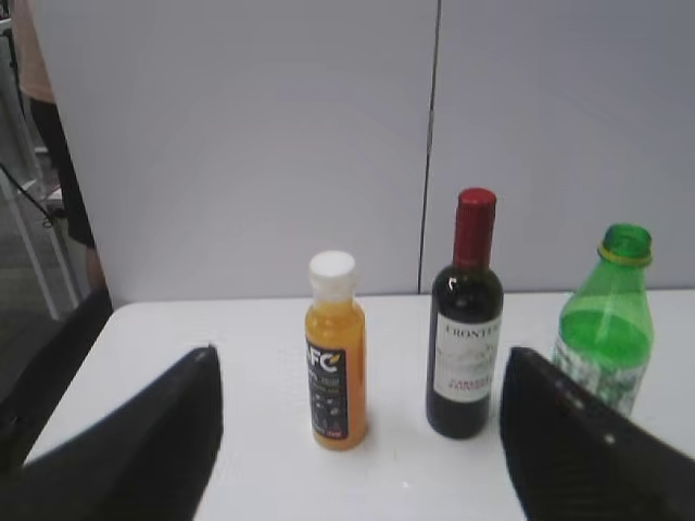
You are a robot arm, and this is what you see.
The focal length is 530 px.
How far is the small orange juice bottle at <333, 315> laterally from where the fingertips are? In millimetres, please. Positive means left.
+17
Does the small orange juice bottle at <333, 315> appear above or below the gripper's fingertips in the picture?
above
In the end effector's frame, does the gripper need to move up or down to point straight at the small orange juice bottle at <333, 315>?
down
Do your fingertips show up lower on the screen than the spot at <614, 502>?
no
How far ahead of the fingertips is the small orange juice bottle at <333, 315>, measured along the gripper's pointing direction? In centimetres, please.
26.3
